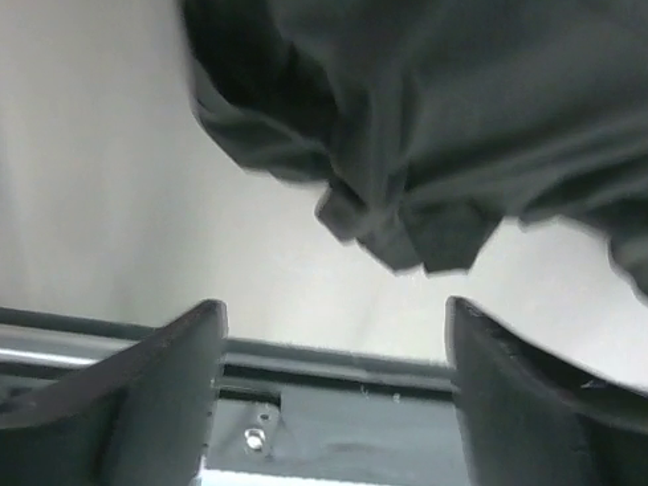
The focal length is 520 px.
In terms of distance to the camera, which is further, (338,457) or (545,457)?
(338,457)

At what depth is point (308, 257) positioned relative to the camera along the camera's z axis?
28.0cm

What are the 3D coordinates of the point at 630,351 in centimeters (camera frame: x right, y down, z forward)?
(19.8, 7.0, 33.0)

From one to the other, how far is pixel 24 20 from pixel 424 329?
25.4 cm

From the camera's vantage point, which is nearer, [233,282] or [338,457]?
[233,282]

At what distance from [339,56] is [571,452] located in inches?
5.63

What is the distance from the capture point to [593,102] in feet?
0.60

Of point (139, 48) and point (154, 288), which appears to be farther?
point (154, 288)

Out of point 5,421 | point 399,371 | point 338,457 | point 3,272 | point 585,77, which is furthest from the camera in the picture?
point 338,457

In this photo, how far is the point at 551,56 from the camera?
17.5cm

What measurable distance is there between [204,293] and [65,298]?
0.08m

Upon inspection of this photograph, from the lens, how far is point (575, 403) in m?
0.07

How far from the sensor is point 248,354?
0.33m

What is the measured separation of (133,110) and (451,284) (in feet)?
0.61

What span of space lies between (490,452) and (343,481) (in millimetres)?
349

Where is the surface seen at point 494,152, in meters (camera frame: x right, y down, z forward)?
(0.064, -0.034, 0.192)

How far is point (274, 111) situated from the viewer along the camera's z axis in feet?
0.64

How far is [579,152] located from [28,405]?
0.639 ft

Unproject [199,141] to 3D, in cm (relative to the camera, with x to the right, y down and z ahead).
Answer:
(-5.7, -4.6, 23.6)

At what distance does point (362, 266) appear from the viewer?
28.4 cm

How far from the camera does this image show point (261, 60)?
197 mm

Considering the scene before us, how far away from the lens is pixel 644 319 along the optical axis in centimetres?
31.1

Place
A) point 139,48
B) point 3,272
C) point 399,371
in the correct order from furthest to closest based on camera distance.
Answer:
1. point 399,371
2. point 3,272
3. point 139,48
